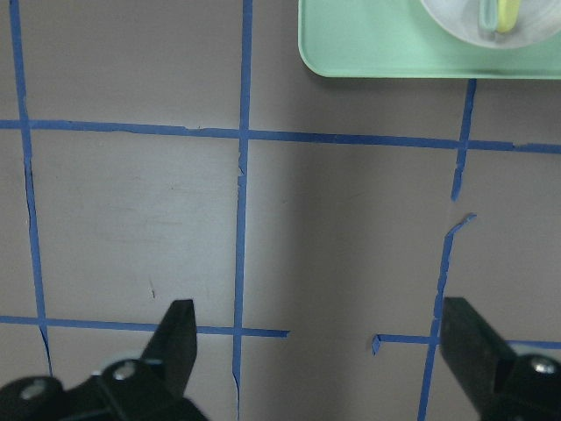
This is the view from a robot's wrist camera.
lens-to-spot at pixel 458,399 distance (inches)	20.4
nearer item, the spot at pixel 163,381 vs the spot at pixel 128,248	spot at pixel 163,381
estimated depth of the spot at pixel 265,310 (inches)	19.3
